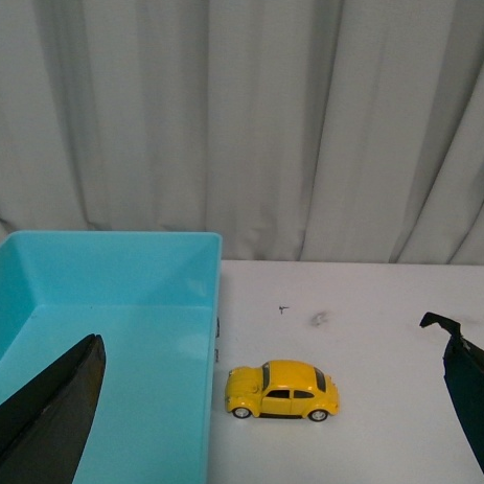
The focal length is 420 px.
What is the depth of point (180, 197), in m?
0.54
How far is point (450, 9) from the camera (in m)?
0.41
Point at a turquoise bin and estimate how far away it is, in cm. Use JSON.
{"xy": [51, 287], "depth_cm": 50.6}
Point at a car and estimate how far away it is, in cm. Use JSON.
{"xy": [283, 389], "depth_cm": 36.3}
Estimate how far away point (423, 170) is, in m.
0.52
